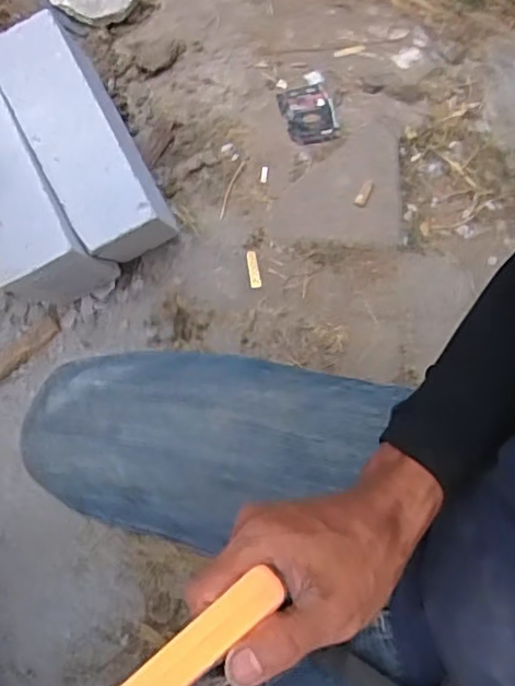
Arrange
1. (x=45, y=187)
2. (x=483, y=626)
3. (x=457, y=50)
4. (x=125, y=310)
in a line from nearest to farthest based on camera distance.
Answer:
(x=483, y=626) → (x=45, y=187) → (x=125, y=310) → (x=457, y=50)

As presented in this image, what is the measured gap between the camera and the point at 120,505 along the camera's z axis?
0.559 metres

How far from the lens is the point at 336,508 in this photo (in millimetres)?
385

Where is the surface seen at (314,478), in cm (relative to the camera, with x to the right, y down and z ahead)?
(4.4, 10.5, 54.4)

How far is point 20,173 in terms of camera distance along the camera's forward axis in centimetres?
75.7

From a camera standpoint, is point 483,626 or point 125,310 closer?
point 483,626

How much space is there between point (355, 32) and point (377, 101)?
147mm

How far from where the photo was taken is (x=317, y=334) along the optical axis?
3.009 ft

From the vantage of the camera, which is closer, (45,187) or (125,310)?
(45,187)

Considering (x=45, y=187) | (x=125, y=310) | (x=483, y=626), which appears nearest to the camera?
(x=483, y=626)

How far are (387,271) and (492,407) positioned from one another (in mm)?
536

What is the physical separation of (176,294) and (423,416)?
0.543 meters

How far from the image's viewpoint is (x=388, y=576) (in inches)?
14.57

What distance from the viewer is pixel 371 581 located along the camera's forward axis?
0.364 metres

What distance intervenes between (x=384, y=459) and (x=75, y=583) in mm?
537

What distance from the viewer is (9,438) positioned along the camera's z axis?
33.81 inches

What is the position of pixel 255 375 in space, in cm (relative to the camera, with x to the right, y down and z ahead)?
(-0.2, 2.6, 57.8)

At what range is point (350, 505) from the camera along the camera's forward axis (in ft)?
1.273

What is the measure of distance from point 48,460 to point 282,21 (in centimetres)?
85.5

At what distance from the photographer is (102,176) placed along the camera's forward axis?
76.1cm

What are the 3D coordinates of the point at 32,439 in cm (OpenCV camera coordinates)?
(-18.7, 7.9, 56.4)

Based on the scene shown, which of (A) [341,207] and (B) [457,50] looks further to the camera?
(B) [457,50]

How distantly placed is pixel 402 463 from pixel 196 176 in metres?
0.690
